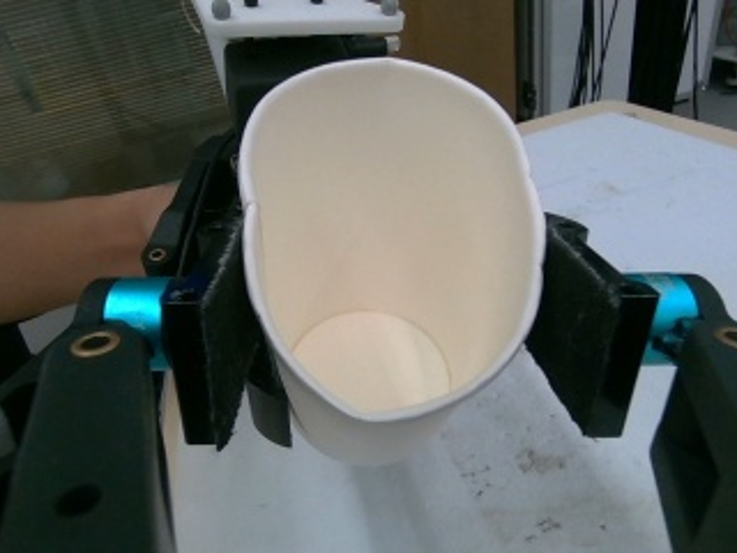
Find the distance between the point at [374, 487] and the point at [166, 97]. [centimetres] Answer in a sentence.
Measured in 3D, the distance from the point at [374, 487] to the point at [166, 97] is 167.3 centimeters.
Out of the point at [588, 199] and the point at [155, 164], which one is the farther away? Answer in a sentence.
Between the point at [588, 199] and the point at [155, 164], the one lying at greater depth is the point at [155, 164].
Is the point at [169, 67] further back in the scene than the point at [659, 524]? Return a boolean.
True
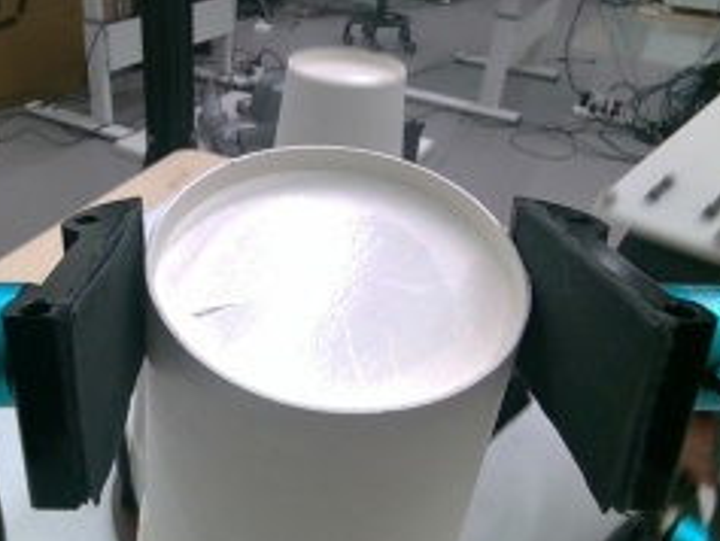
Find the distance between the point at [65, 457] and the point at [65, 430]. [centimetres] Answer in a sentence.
Measured in 3D, the distance from the point at [65, 457] to the point at [65, 430] is 0.4 centimeters.
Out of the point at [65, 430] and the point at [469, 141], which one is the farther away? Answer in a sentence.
Between the point at [65, 430] and the point at [469, 141], the one lying at greater depth is the point at [469, 141].
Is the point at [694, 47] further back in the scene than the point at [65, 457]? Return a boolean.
True
